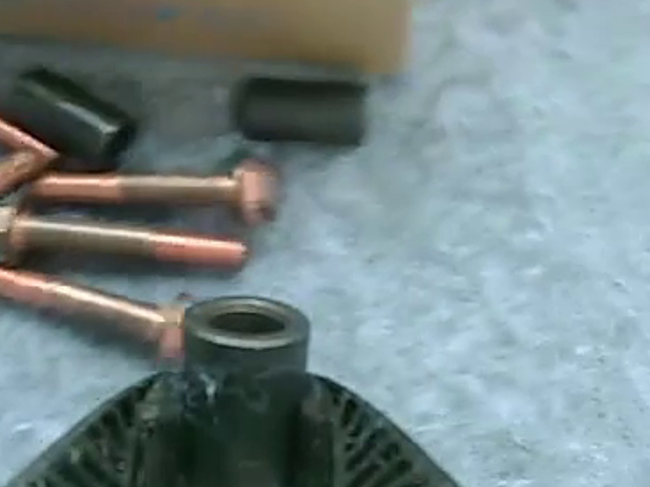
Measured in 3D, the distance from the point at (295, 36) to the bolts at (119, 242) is 3.0 in.
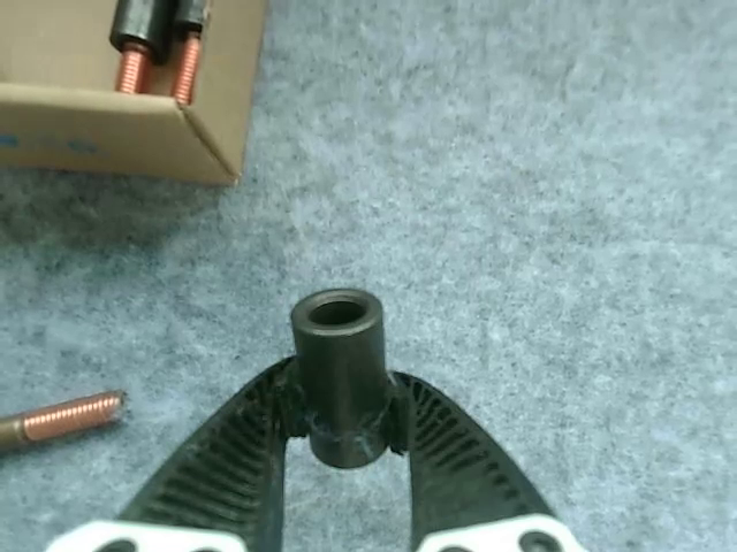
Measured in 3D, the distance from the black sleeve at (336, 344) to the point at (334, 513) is 3.3 in.
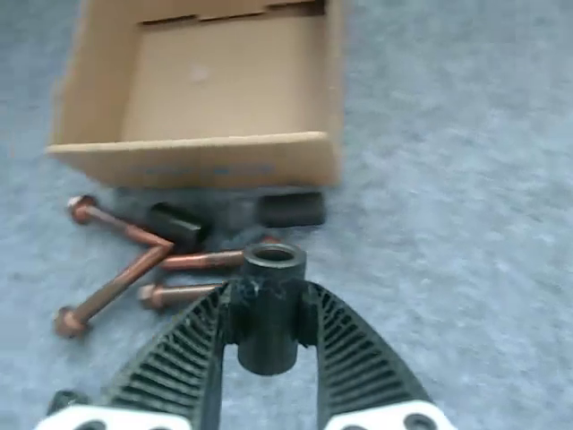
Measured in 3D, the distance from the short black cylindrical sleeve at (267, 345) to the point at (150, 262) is 5.4 in.
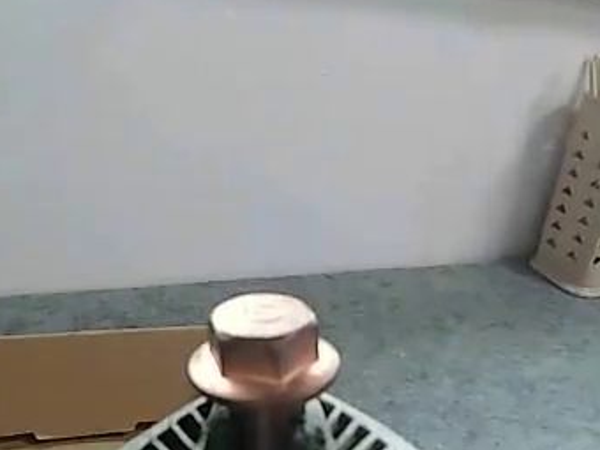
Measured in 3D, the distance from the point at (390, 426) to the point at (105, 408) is 6.5 in.
